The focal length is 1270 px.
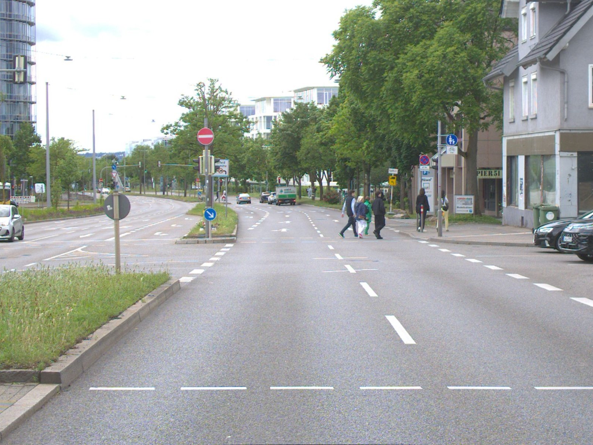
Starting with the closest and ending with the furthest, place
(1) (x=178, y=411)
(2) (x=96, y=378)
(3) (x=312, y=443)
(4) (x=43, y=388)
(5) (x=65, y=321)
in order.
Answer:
(3) (x=312, y=443) → (1) (x=178, y=411) → (4) (x=43, y=388) → (2) (x=96, y=378) → (5) (x=65, y=321)

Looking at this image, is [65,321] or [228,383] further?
[65,321]

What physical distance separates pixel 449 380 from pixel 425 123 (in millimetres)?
51349

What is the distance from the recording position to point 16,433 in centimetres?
808

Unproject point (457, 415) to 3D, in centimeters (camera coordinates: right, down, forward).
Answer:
(114, 136, 896)

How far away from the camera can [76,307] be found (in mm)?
14116

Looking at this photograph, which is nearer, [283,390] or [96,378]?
[283,390]

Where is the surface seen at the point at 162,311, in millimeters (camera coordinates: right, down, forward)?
(-1685, 1105, 15952)

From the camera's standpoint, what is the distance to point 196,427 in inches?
331

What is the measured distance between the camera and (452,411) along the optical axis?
362 inches

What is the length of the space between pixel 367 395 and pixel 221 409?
53.1 inches

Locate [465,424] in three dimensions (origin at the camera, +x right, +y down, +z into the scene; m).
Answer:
(1.14, 1.35, 8.53)

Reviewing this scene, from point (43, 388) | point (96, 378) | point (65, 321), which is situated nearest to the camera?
point (43, 388)

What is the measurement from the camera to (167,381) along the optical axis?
10.5 m

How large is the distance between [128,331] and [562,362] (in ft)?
14.6

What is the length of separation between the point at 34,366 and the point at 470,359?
425cm

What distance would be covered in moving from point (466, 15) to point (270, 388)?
168ft

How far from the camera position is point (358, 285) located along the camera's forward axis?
70.6ft

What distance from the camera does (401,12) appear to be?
60583 millimetres

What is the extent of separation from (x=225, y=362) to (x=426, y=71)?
1896 inches

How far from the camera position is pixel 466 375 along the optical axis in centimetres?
1096

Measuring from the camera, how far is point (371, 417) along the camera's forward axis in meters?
8.82

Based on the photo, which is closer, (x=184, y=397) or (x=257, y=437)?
(x=257, y=437)
